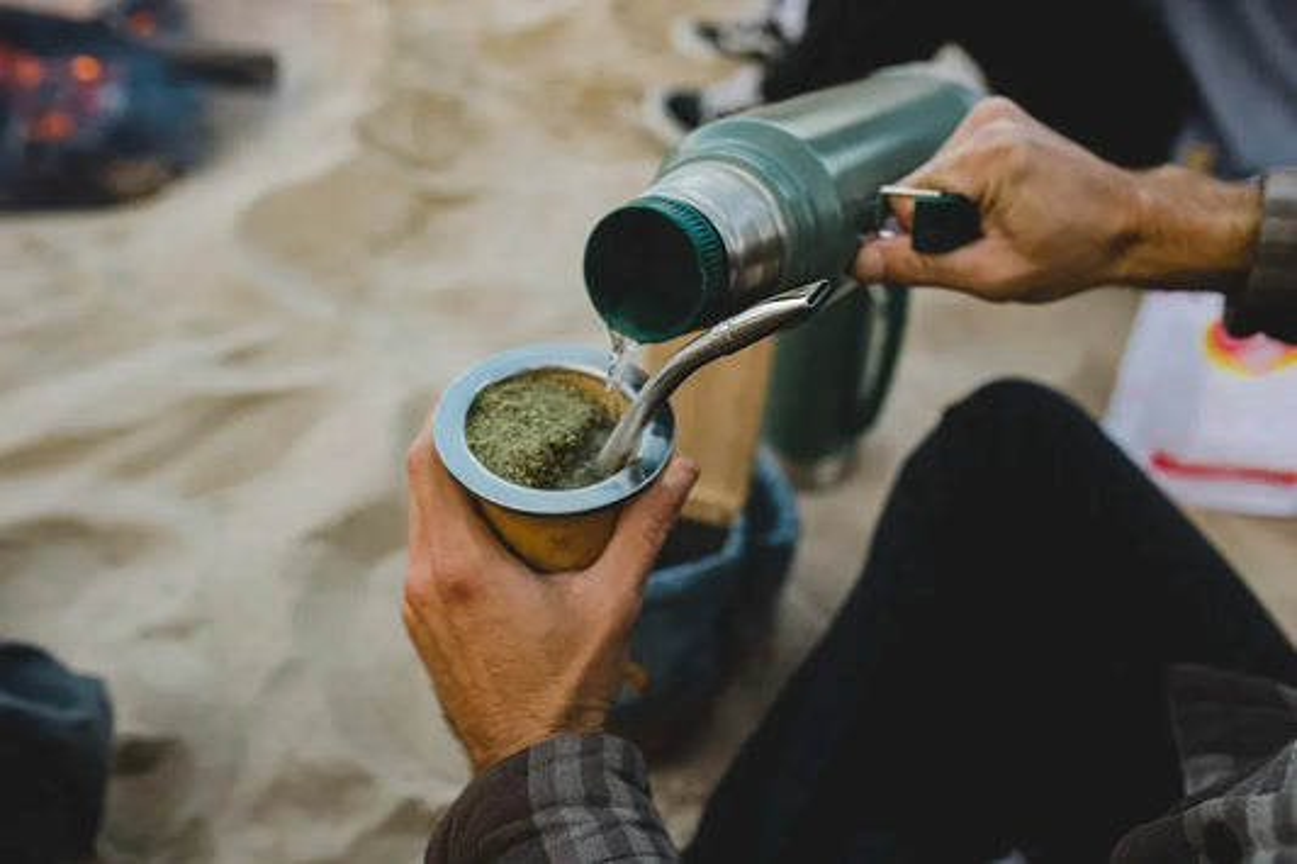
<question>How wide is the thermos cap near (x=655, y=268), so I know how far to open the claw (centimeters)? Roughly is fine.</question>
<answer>7 cm.</answer>
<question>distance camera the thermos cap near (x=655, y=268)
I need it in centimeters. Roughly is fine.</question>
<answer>80 cm.</answer>
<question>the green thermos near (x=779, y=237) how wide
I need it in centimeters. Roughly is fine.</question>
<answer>14 cm.</answer>
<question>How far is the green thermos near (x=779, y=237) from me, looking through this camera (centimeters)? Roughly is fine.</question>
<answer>82 cm.</answer>
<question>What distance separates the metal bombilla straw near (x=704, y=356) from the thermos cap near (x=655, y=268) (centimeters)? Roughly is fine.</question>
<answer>7 cm.</answer>
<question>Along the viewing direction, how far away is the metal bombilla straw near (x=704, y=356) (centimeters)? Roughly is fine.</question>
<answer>74 cm.</answer>
